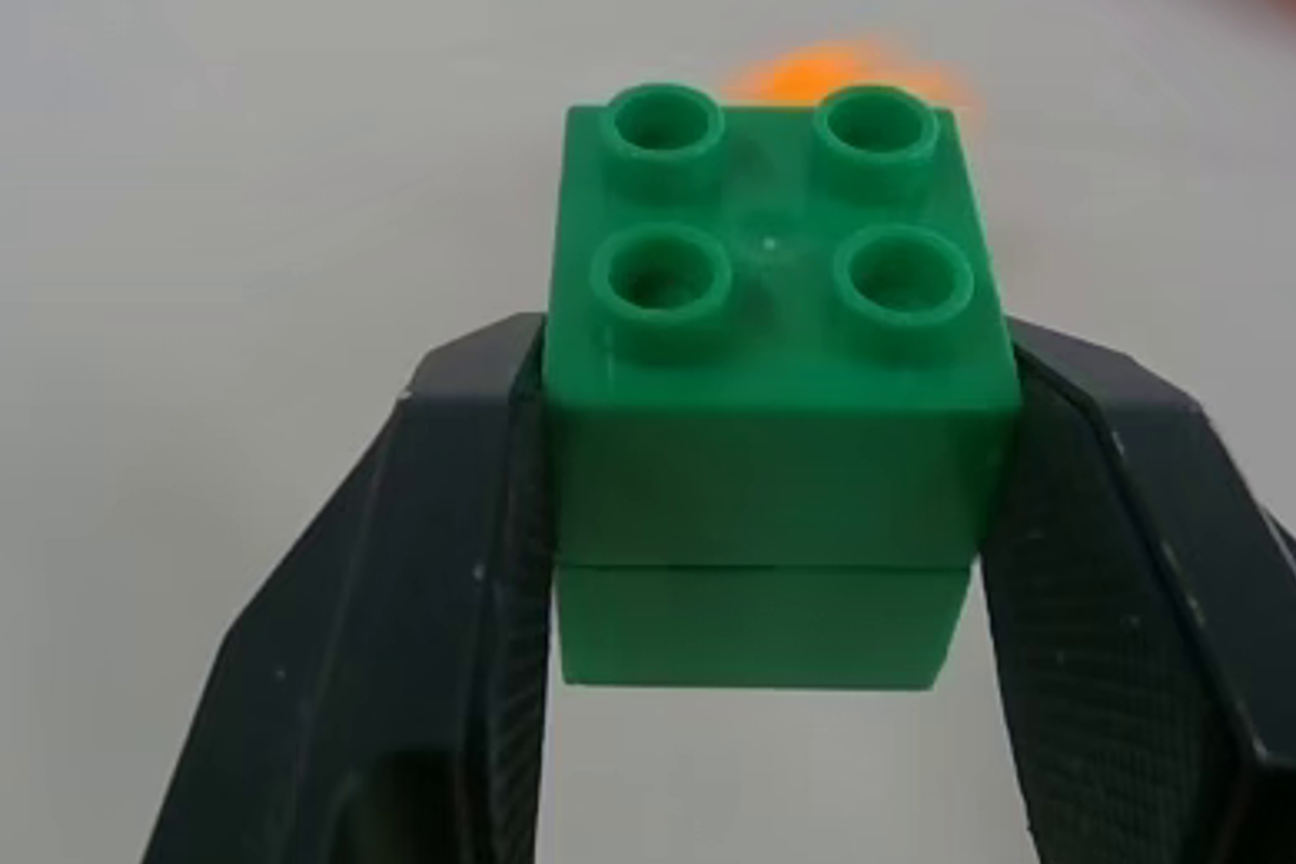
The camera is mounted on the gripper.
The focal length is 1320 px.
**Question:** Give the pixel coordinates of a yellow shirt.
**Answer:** No yellow shirt in view, so I can't say.

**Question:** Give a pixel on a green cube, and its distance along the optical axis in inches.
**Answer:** 769,390, 3.3 in

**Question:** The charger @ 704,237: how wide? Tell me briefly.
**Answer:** I can't answer that: there isn't a charger in the photo.

